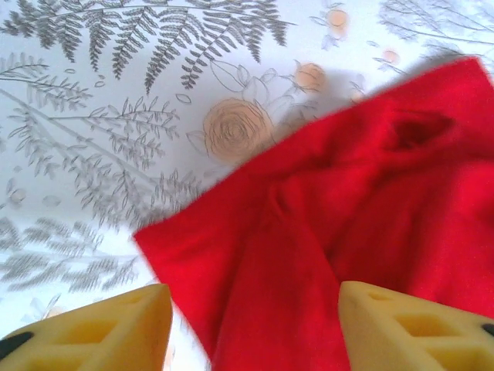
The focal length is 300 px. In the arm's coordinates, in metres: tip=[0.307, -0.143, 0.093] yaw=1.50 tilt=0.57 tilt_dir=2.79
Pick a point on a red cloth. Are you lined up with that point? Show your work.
Red cloth: at (376, 196)
Where the gripper would land: (233, 264)
Offset right in the image: about 0.069 m
Offset up in the image: about 0.033 m
Image right, in the arm's axes = (cos(yaw), sin(yaw)) = (cos(1.50), sin(1.50)) = (0.071, 0.997)
Image up, in the arm's axes = (-sin(yaw), cos(yaw)) = (-0.997, 0.071)
Move = offset right * image right + offset up * image up = 0.069 * (0.071, 0.997) + 0.033 * (-0.997, 0.071) = (-0.028, 0.071) m
New position = tip + move = (0.307, -0.143) + (-0.028, 0.071) = (0.279, -0.072) m
Length of the move = sqrt((-0.028)^2 + 0.071^2) = 0.076 m
Lined up (within 0.02 m)? 0.076 >= 0.02, so no
